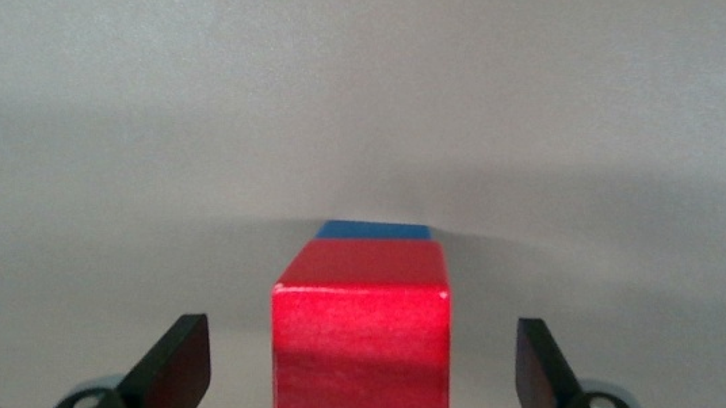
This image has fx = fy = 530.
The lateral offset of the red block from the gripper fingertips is 1 millimeter left.
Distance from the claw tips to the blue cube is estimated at 68 millimeters.
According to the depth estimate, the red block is 145 millimeters from the camera.
